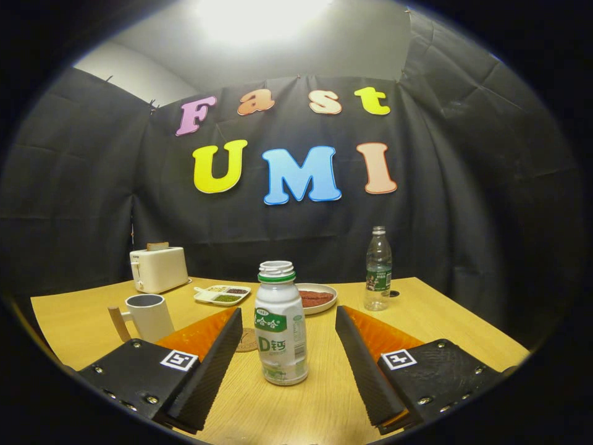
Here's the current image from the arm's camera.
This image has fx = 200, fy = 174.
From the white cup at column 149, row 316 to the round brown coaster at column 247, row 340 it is twenty centimetres.
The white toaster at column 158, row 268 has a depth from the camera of sixty-eight centimetres.
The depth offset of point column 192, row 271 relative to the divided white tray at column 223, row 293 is forty-one centimetres.
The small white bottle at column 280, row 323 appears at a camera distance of eighteen centimetres.
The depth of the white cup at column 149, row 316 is twenty-six centimetres.
